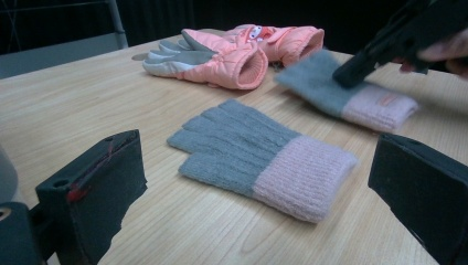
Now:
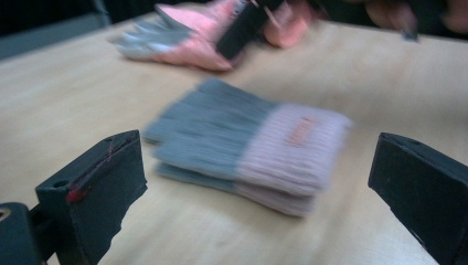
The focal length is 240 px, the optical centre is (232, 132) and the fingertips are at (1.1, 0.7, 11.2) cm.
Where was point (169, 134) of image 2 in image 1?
[190, 145]
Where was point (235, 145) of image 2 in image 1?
[252, 166]
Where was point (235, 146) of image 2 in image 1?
[252, 167]
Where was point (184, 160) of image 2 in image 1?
[205, 172]
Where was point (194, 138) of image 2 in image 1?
[214, 153]
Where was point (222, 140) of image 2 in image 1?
[240, 160]
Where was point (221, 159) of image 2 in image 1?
[238, 177]
